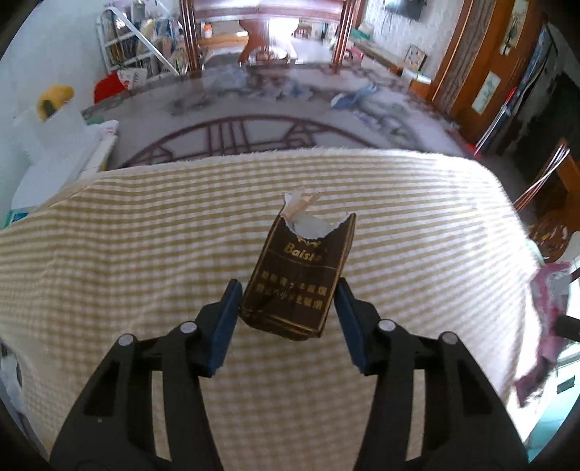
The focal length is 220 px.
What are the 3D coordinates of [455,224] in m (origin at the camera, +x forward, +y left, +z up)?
(0.209, -0.196, 0.003)

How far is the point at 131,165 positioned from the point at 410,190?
1.089 feet

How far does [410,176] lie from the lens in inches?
9.36

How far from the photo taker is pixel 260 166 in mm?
219

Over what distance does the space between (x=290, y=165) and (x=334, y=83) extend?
269mm

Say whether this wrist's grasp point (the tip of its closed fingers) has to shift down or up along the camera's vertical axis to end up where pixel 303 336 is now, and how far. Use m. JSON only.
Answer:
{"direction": "down", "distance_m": 0.018}

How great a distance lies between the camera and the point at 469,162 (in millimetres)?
286

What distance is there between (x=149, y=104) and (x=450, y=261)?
1.608ft

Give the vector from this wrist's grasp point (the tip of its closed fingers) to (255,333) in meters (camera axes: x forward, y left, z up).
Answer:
(0.011, 0.022, -0.039)

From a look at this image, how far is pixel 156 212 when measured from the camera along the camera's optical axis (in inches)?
7.10

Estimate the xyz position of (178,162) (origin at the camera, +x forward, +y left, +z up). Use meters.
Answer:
(0.213, 0.118, 0.070)

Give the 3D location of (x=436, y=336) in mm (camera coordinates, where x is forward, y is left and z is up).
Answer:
(145, -129, -95)

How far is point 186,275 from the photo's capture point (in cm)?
15.5

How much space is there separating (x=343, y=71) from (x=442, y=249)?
0.44 metres

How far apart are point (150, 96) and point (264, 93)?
221mm

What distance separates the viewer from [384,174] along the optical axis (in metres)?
0.23

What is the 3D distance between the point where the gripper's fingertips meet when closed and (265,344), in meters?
0.05

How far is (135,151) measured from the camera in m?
0.23

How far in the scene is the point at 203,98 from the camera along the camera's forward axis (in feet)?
0.97

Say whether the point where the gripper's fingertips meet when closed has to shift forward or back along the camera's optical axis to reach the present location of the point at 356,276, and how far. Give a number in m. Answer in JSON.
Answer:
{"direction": "forward", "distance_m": 0.039}

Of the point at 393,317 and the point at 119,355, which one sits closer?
the point at 119,355

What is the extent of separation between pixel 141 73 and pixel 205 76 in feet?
1.58

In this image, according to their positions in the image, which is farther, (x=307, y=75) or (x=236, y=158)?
(x=307, y=75)

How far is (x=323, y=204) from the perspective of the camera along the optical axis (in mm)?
202

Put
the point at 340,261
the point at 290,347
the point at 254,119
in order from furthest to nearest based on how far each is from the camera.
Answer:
the point at 254,119 > the point at 290,347 > the point at 340,261

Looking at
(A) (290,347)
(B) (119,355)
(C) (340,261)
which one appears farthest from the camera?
(A) (290,347)

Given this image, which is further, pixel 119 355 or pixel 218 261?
pixel 218 261
